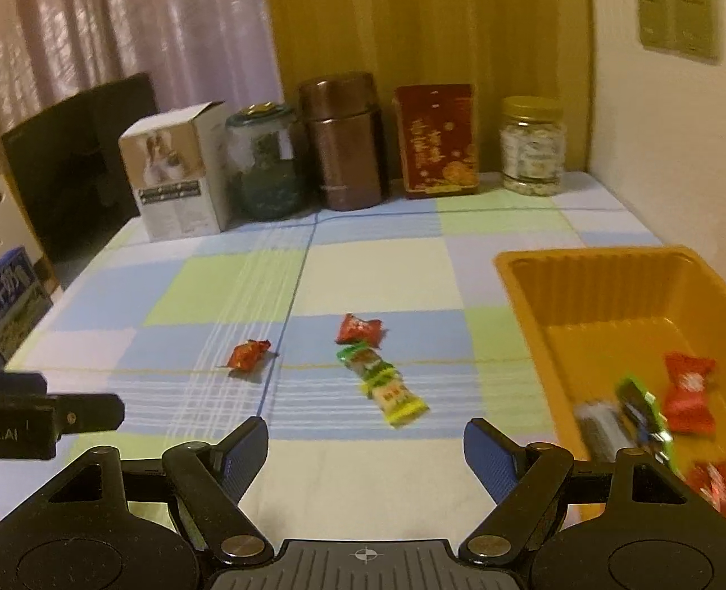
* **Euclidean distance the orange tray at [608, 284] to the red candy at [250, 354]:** 32.1 centimeters
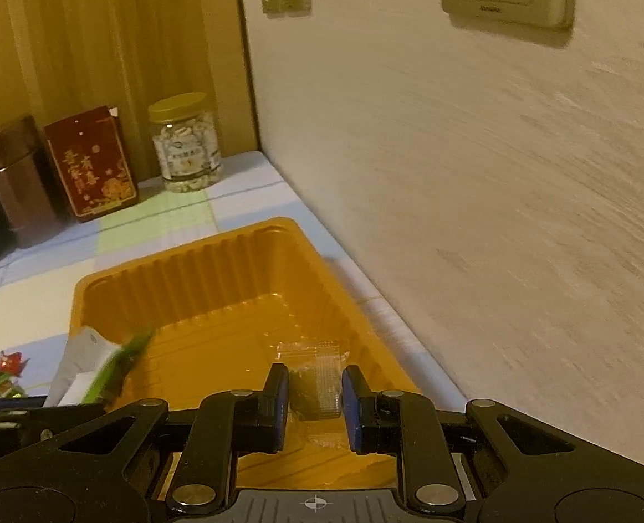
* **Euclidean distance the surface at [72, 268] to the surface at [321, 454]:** 41.2 centimeters
